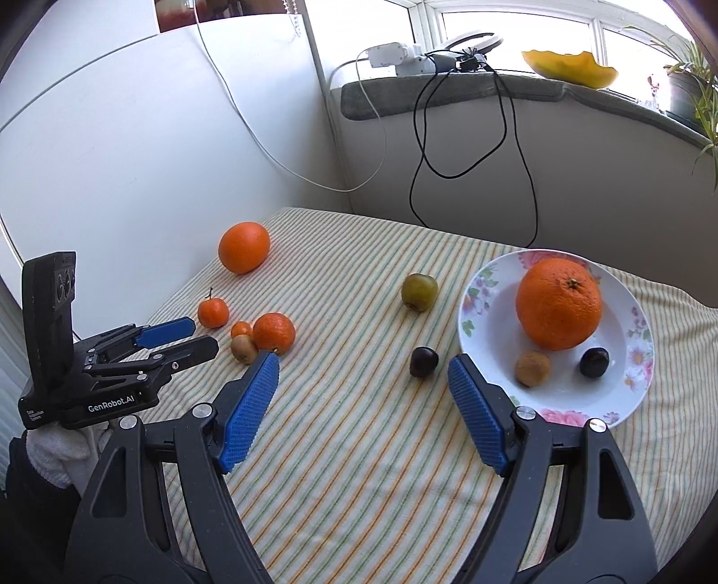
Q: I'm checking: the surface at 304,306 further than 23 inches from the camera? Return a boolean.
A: false
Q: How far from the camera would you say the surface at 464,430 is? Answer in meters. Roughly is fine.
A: 0.16 meters
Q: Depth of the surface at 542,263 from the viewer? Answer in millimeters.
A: 178 millimeters
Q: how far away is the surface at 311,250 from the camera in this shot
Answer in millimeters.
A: 352 millimeters
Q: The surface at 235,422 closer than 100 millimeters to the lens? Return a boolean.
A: true
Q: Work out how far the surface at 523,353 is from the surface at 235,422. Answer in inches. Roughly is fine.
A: 8 inches
